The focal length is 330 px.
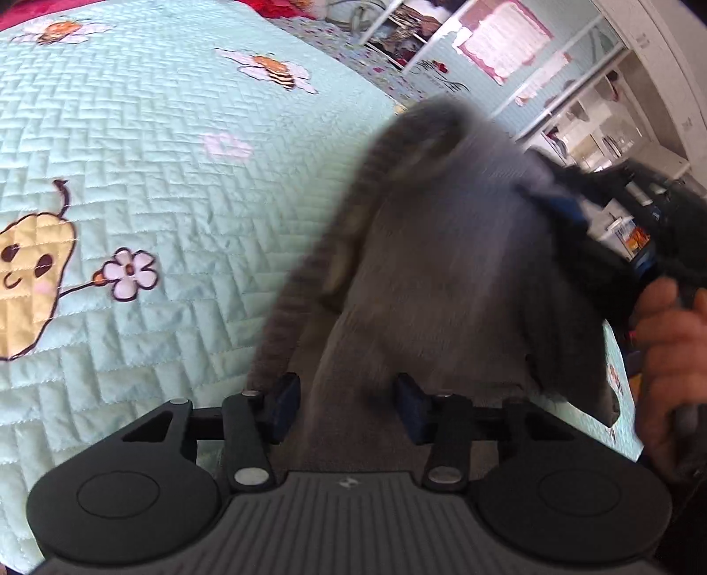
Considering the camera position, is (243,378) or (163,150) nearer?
(243,378)

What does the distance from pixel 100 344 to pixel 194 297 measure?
0.189 ft

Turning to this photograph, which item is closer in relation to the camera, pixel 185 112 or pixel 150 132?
pixel 150 132

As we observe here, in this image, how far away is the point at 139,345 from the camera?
12.9 cm

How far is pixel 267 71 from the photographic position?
15.07 inches

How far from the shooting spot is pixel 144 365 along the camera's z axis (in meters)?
0.126

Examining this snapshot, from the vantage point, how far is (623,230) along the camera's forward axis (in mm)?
2054

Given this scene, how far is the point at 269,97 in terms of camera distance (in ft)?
1.106

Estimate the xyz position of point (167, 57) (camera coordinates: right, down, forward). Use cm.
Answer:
(-21.5, -28.9, 26.7)

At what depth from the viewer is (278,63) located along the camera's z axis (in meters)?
0.431

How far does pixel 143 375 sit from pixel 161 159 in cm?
15.8

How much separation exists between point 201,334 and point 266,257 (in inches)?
2.92

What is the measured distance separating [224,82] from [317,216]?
21.9 centimetres

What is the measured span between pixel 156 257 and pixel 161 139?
117 mm

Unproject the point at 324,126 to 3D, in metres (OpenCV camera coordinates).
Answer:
(-0.030, -0.220, 0.376)

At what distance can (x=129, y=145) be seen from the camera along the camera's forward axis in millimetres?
181

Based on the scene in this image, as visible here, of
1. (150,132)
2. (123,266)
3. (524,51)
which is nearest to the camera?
(123,266)

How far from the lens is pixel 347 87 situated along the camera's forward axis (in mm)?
542

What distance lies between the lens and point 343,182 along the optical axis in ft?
1.063

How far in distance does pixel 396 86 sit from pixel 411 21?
4.794ft

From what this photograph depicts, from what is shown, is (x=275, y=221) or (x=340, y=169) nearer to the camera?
(x=275, y=221)

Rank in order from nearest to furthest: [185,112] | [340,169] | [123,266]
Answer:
[123,266]
[185,112]
[340,169]

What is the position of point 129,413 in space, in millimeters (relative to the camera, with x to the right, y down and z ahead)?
(-92, 47, 110)
